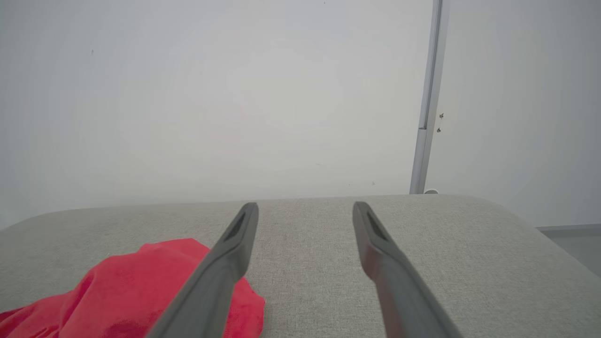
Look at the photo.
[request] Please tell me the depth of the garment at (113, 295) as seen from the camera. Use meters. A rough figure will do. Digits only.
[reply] 0.16
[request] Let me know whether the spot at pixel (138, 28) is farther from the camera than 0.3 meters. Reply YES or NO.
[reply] YES
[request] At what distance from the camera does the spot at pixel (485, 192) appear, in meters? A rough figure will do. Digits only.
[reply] 0.71
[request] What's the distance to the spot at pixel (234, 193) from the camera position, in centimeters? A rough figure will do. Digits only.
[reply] 66
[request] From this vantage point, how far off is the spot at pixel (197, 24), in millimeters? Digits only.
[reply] 507
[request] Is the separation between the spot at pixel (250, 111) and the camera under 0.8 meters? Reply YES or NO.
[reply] YES
